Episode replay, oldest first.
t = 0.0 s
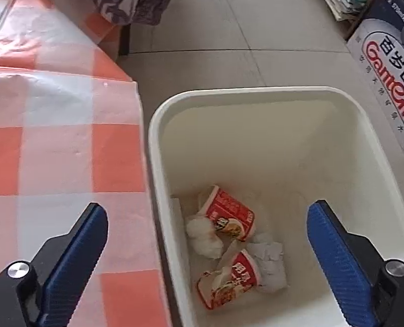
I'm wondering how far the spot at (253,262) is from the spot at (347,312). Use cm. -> 35.9 centimeters
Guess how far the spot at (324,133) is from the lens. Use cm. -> 33.2 centimeters
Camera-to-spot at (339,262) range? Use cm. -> 8.6 centimeters
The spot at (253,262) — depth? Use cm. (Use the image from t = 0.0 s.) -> 41.9 centimeters
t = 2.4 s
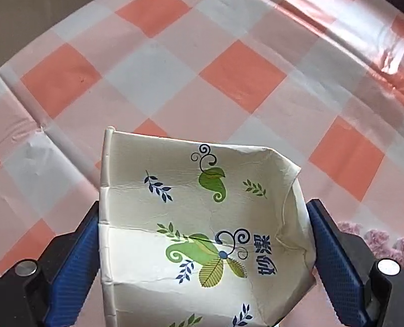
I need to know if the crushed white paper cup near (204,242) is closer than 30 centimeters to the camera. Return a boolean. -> true
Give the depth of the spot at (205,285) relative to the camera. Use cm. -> 9.6 centimeters
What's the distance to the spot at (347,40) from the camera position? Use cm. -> 26.9 centimeters
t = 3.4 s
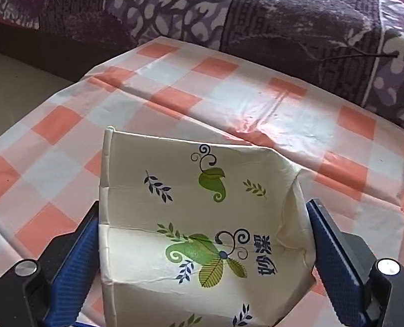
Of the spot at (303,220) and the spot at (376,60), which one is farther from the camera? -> the spot at (376,60)
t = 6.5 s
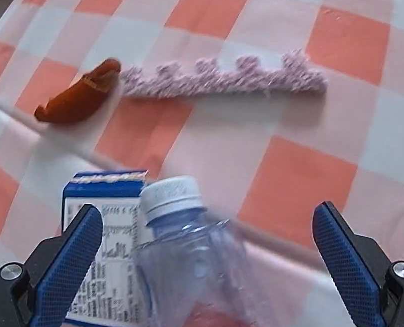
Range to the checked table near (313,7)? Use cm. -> 19.8 centimeters
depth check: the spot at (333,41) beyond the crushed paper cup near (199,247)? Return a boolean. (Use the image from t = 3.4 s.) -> true
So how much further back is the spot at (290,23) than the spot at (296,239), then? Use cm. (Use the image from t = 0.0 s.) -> 31.5 centimeters
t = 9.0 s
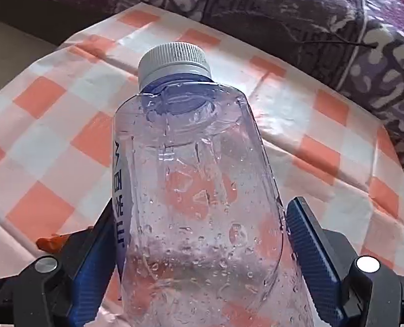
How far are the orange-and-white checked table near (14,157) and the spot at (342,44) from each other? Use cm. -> 49.2 centimeters
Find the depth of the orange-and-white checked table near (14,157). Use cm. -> 30.2 centimeters
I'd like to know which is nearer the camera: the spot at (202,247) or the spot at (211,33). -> the spot at (202,247)
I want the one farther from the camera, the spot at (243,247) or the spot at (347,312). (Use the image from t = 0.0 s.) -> the spot at (243,247)
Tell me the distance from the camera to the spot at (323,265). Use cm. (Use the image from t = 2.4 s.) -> 9.4 centimeters
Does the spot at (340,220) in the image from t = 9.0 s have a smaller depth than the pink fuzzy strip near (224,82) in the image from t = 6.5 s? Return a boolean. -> false
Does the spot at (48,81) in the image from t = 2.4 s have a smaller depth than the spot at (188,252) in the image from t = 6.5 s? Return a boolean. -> false
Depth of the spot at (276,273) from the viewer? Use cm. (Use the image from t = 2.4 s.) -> 10.3 centimeters
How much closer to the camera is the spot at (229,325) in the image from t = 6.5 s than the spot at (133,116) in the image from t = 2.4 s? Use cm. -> 6.9 centimeters
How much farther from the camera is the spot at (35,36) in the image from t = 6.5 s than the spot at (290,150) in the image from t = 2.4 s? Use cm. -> 3.9 centimeters
